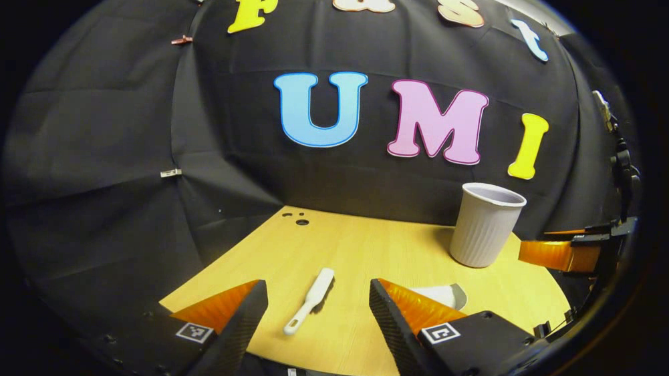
If you measured straight from the surface at [164, 140] to the surface at [272, 339] with a ruler, what would you get in cm? Roughly is fine. About 88 cm
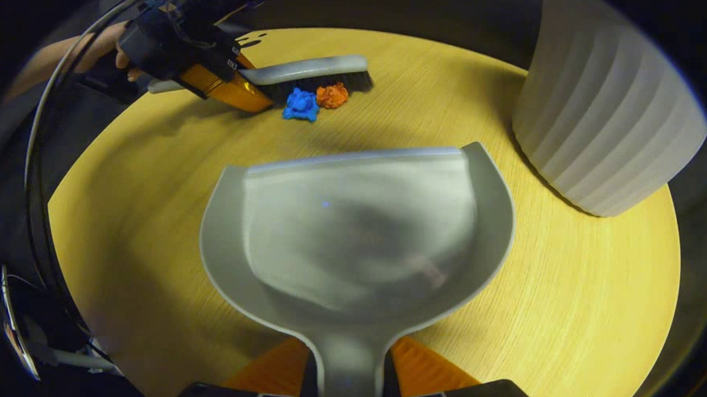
If you measured straight from the surface at [245, 208] to the surface at [178, 318] with a ruler, what would you get in cm? Roughly is fine. About 13 cm
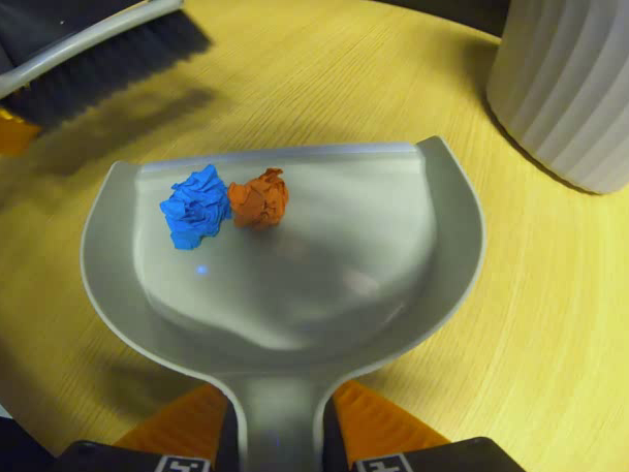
If you measured straight from the surface at [395, 76] to the surface at [213, 280] with a ruler, what would you get in cm? Roughly is fine. About 28 cm
